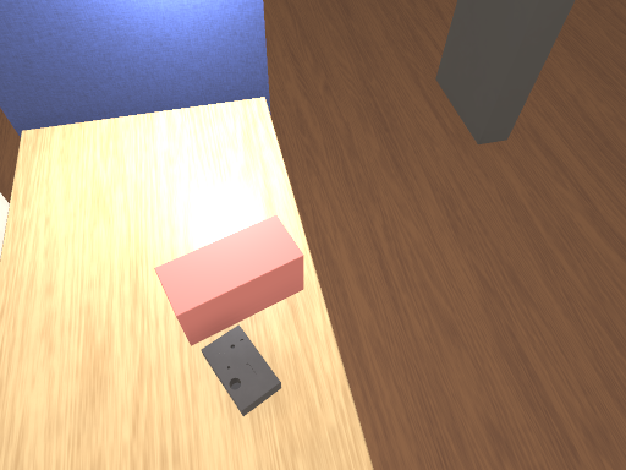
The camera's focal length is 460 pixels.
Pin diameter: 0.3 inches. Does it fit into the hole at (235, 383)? yes
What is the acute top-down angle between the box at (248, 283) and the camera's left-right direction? 30°
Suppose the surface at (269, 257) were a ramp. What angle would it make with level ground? 0°
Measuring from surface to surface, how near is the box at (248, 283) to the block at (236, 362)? 0.6 inches
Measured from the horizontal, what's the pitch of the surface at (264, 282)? 89°
